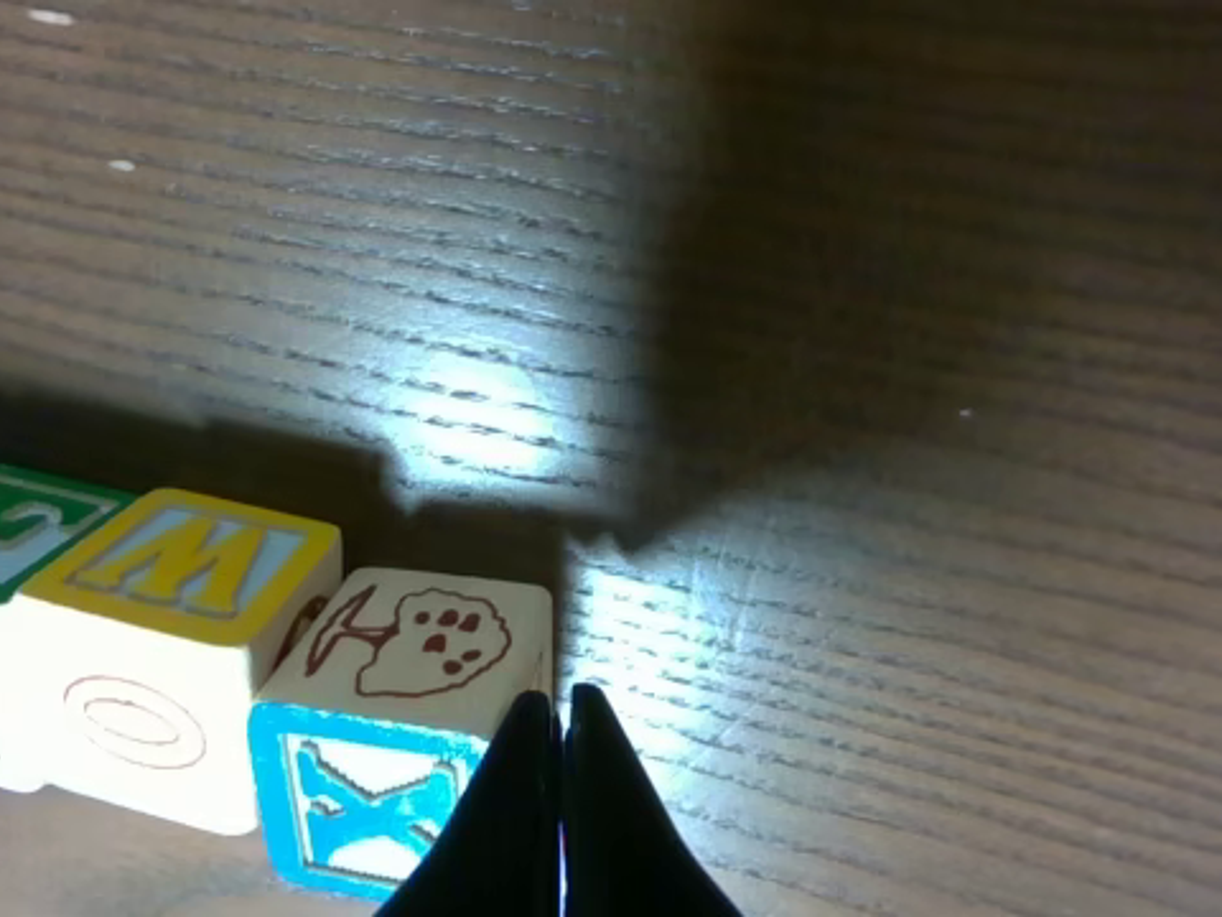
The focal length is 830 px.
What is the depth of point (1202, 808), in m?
0.108
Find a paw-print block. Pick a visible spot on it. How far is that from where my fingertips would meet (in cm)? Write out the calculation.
Where the fingertips would meet: pixel (543, 758), depth ≈ 9.5 cm
Paw-print block: pixel (418, 653), depth ≈ 10.2 cm
Forward = object depth − fingertip depth = 10.2 − 9.5 = 0.7 cm
Right of the fingertips ≈ -1.5 cm
Down from the fingertips ≈ -1.0 cm
Distance = √(forward² + right² + down²) = √(0.7² + (-1.5)² + (-1.0)²) = 1.9 cm
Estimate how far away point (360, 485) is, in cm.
11.5
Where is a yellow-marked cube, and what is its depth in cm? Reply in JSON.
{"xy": [136, 645], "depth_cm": 9.6}
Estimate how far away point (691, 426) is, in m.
0.102
